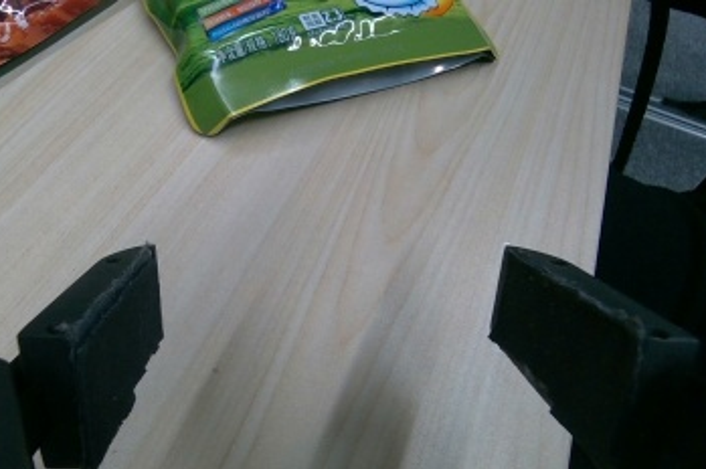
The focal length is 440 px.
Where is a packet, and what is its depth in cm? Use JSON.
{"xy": [272, 55], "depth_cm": 16.3}
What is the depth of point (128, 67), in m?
0.183
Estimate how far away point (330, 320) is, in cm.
13.5
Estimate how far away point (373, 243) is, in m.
0.149
